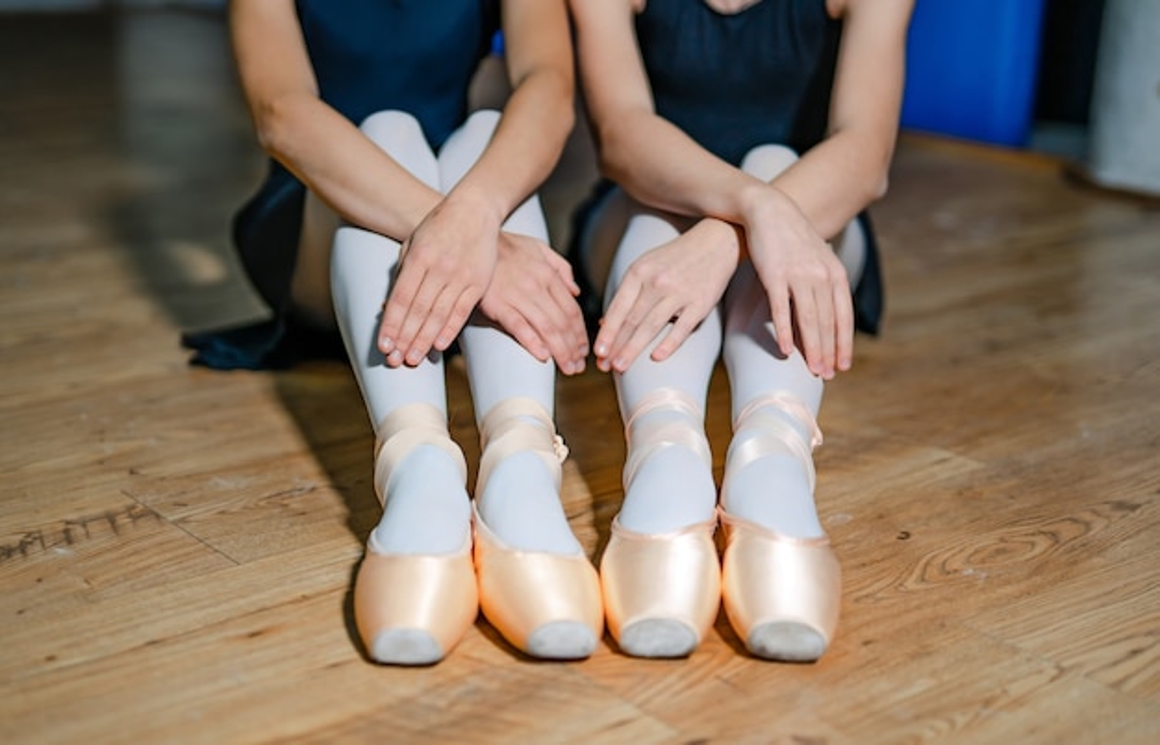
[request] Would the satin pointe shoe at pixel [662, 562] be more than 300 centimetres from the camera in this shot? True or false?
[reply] false
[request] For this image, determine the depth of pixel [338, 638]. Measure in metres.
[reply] 1.573 metres
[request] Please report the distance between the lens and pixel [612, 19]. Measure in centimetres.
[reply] 191.8 centimetres
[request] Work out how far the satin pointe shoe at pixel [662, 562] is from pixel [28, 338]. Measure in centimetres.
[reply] 90.2 centimetres
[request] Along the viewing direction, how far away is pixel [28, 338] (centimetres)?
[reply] 223.4 centimetres
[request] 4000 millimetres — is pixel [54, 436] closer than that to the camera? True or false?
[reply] true
